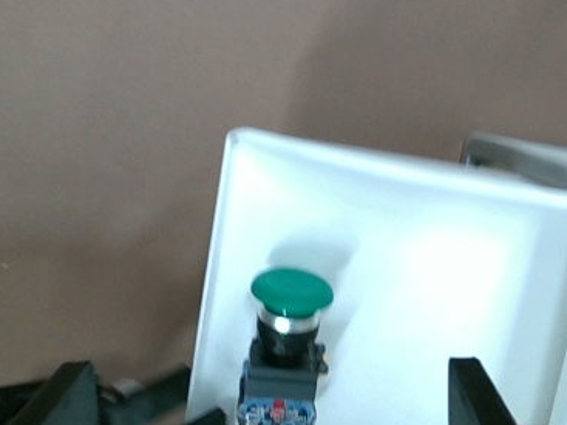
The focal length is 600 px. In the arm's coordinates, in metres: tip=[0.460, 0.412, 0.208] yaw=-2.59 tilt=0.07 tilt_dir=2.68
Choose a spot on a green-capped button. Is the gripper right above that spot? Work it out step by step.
Green-capped button: at (292, 292)
Spot straight below the gripper: (276, 227)
Offset right in the picture ≈ 0.007 m
Offset up in the picture ≈ -0.022 m
Picture right, in the arm's axes = (cos(yaw), sin(yaw)) = (cos(-2.59), sin(-2.59)) = (-0.852, -0.524)
Picture up, in the arm's axes = (-sin(yaw), cos(yaw)) = (0.524, -0.852)
Move = offset right * picture right + offset up * picture up = 0.007 * (-0.852, -0.524) + (-0.022) * (0.524, -0.852) = (-0.017, 0.015) m
Goal = tip + move = (0.460, 0.412) + (-0.017, 0.015) = (0.443, 0.427) m
Length of the move = sqrt((-0.017)^2 + 0.015^2) = 0.023 m
Lined up (within 0.02 m)? 0.023 >= 0.02, so no
